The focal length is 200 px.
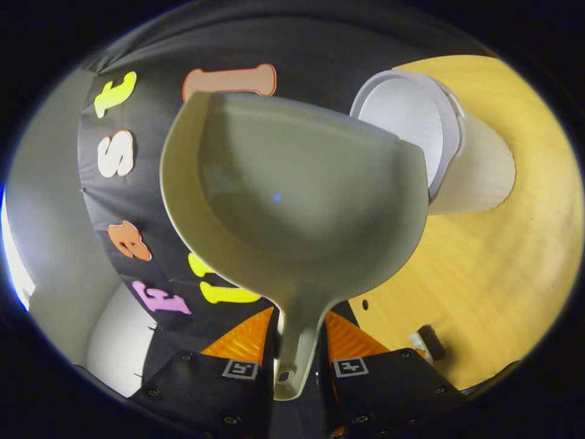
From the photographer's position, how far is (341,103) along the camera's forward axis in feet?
1.617

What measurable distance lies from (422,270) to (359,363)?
1.432 ft

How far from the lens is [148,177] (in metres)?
0.504

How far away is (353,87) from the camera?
46.9cm

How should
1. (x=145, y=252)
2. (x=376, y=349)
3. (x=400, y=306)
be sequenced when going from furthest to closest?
(x=145, y=252) → (x=400, y=306) → (x=376, y=349)

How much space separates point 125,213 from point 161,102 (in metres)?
0.469

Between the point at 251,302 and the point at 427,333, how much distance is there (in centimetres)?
67.9

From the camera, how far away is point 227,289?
0.708 m

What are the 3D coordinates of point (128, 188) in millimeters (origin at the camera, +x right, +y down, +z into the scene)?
(-580, -131, 502)

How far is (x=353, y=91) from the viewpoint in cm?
47.5

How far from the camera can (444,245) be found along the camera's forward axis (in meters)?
0.322

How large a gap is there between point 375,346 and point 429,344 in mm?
449

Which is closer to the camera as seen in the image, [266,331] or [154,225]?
[266,331]

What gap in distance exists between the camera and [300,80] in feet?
1.473

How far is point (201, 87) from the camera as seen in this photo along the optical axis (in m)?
0.410

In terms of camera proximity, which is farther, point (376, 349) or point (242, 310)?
point (242, 310)

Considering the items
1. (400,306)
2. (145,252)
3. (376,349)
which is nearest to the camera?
(376,349)

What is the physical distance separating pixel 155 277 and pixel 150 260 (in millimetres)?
109

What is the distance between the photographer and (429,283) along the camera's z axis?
350 millimetres

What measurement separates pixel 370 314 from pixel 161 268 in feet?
2.866

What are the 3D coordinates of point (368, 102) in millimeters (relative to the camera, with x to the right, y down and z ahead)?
(114, -201, 228)

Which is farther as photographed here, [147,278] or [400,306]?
[147,278]

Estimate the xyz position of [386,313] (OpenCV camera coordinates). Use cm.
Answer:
(30.7, 34.2, 51.4)
